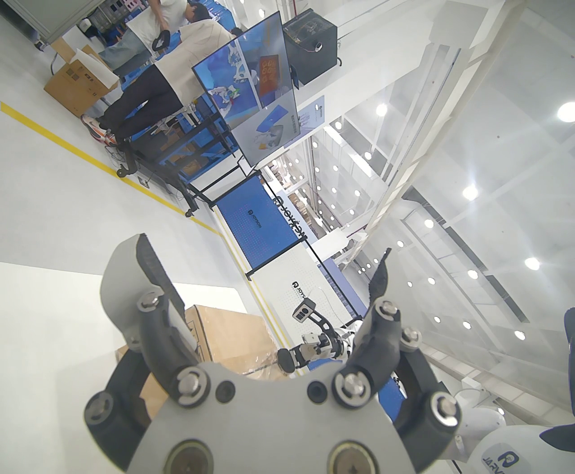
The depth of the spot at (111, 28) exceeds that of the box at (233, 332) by 1.6 m.
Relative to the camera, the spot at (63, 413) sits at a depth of 0.2 m.
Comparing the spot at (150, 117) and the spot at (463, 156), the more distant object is the spot at (463, 156).
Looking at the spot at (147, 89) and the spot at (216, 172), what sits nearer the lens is the spot at (147, 89).
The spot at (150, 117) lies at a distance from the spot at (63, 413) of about 2.3 m.
